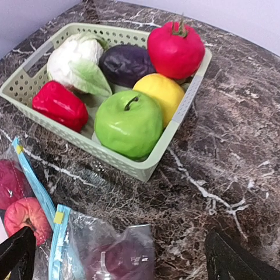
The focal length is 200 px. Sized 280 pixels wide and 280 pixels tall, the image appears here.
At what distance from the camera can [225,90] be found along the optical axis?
12.96 inches

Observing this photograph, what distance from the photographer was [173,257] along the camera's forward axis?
0.714ft

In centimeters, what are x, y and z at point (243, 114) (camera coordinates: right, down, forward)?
(17.5, -4.2, 30.3)

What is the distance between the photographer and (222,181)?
0.26 m

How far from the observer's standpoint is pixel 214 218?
0.23m

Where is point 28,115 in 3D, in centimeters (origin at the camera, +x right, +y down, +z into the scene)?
(-19.1, -4.2, 30.7)

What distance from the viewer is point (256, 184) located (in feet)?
0.81

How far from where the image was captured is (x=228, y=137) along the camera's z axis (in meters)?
0.29

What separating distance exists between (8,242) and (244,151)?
29.9 cm

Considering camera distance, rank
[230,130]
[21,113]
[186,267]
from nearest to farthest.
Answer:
1. [186,267]
2. [230,130]
3. [21,113]

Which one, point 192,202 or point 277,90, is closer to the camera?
point 192,202

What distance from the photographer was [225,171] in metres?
0.26

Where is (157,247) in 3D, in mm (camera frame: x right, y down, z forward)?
(25, 133, 226)

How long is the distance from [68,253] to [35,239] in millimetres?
125

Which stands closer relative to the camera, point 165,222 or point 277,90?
point 165,222

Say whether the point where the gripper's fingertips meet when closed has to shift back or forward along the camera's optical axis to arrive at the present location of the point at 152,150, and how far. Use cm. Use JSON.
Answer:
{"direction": "forward", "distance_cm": 11.8}

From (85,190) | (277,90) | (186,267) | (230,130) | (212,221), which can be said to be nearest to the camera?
(186,267)

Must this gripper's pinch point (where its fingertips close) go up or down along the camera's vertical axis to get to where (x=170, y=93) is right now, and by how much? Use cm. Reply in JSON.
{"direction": "up", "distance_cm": 11.0}

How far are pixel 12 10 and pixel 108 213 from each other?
662 millimetres

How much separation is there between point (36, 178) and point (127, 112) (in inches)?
6.12

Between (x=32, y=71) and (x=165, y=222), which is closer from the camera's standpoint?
(x=165, y=222)

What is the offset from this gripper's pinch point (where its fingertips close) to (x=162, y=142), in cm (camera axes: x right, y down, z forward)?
(3.2, -5.0, 10.8)

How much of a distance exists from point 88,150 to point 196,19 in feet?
1.53

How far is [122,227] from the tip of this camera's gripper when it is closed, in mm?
161

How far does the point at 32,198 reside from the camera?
21.6 cm

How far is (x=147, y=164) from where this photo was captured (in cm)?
19.1

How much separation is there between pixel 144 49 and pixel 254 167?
24.4cm
